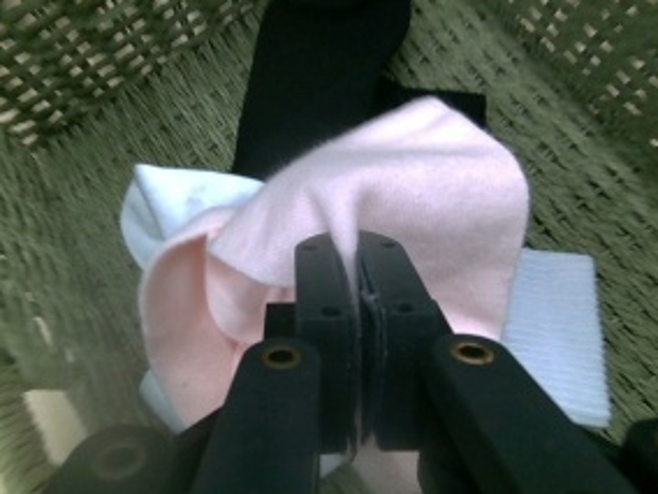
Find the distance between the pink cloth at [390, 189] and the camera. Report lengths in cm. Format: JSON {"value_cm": 12.9}
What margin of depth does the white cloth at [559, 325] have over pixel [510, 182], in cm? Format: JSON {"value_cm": 7.2}
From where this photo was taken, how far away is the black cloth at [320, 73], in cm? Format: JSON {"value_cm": 24.8}
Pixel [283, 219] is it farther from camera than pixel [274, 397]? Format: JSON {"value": true}
